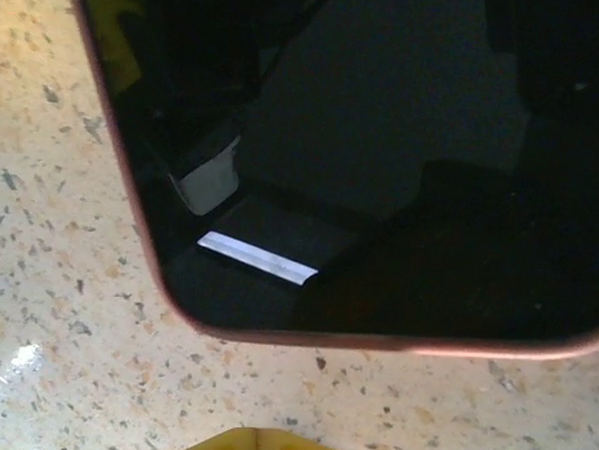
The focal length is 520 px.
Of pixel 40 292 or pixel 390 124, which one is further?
pixel 40 292

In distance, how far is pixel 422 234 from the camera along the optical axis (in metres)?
0.079

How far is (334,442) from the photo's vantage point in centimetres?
9.8

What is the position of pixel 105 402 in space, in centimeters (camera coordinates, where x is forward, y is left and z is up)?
(12.6, 4.9, -4.5)

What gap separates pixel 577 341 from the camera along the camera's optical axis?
7.4 cm

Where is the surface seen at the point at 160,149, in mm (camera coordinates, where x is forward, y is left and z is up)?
(95, 26, 14)

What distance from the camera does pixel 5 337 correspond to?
13.6 centimetres

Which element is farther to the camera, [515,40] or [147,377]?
[147,377]

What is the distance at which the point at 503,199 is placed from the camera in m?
0.073

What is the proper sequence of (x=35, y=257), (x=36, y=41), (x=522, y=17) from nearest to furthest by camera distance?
(x=522, y=17)
(x=36, y=41)
(x=35, y=257)

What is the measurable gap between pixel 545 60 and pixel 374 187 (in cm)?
2.7

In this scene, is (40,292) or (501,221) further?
(40,292)

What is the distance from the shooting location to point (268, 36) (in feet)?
0.263

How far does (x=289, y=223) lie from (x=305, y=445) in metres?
0.036

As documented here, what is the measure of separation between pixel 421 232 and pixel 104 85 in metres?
0.063

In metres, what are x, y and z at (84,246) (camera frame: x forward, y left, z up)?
(0.111, 0.047, -0.005)

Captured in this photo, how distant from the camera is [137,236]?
103 mm

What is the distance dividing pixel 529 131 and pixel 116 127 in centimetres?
7.0

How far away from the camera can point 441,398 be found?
85mm

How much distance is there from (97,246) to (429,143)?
0.072 metres

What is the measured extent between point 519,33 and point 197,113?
0.049m

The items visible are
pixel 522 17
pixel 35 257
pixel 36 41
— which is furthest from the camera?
pixel 35 257

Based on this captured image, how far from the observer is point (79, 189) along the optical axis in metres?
0.107
